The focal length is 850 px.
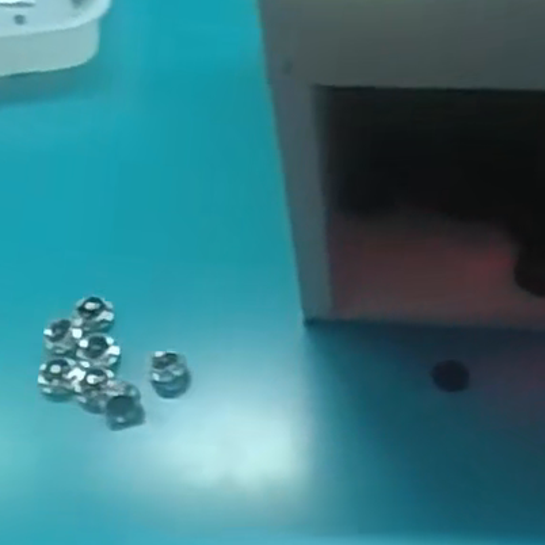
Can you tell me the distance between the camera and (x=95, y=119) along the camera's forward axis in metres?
0.825

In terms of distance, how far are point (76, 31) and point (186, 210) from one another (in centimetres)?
21.9

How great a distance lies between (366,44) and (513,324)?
0.271 m

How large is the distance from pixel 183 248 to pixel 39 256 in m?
0.148

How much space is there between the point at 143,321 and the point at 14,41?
325 millimetres

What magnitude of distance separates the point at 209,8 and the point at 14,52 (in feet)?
0.698

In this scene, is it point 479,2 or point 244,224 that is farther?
point 244,224

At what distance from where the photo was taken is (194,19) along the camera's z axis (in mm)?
876

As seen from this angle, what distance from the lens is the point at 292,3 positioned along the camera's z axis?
0.384 m

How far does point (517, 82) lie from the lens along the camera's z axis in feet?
1.307

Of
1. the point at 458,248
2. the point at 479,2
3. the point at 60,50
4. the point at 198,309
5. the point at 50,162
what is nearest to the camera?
the point at 479,2

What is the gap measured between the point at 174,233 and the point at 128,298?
9.1 centimetres

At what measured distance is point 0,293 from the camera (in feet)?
3.035

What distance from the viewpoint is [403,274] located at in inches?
24.75

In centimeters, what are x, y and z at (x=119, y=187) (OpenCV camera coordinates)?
(-15.3, -8.6, 87.5)

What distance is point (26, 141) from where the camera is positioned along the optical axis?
83.5 cm

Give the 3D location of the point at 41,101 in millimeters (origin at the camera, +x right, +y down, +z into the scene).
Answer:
(-212, -159, 806)

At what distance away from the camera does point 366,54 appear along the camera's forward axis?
0.395 m

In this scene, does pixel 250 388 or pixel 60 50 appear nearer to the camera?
pixel 60 50

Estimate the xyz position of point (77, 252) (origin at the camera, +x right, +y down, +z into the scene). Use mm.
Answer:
(-202, -21, 909)

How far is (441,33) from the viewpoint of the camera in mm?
378

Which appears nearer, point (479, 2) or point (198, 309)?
point (479, 2)

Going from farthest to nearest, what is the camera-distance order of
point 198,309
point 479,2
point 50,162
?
point 198,309 > point 50,162 > point 479,2
